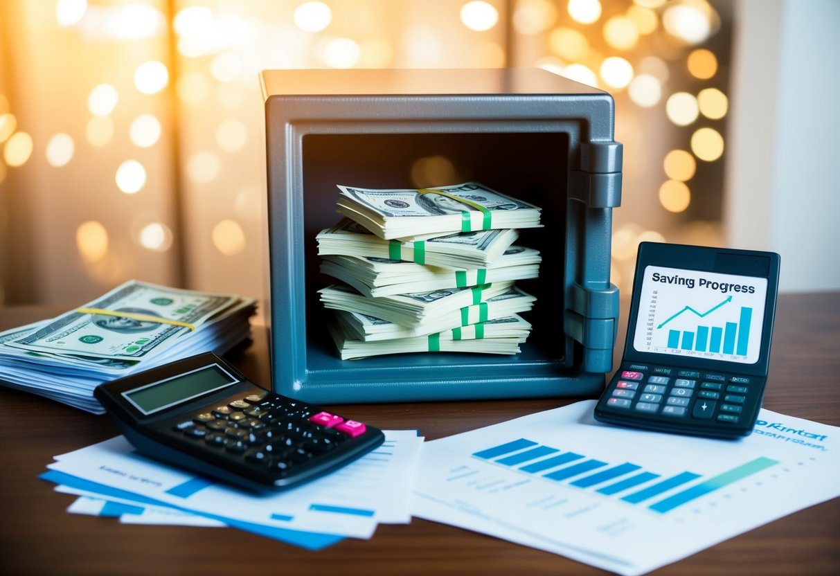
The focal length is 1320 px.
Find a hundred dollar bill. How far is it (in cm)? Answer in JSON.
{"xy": [127, 322], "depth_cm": 90.9}
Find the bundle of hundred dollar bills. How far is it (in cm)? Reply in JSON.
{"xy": [428, 271], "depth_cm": 84.6}
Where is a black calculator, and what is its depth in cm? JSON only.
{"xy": [232, 424], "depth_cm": 73.0}
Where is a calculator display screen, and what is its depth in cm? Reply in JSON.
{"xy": [700, 314], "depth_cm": 81.6}
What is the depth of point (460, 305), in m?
0.855
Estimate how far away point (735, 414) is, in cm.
76.4
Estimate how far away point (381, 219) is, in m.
0.814
